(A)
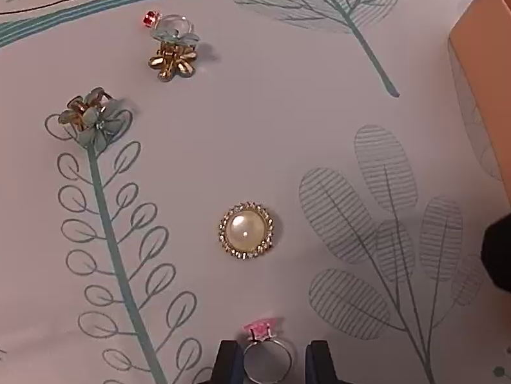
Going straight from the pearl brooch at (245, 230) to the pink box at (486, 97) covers 13.8cm.
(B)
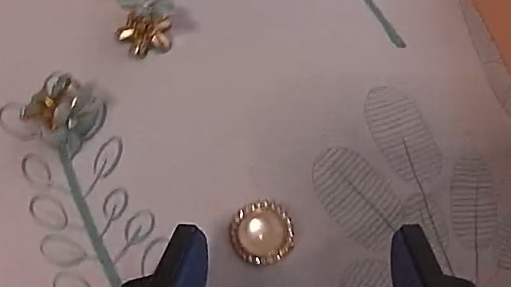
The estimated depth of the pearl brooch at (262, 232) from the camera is 14.9cm.
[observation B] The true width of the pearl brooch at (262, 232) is 2.1cm.
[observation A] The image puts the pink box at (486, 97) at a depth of 16.9cm.
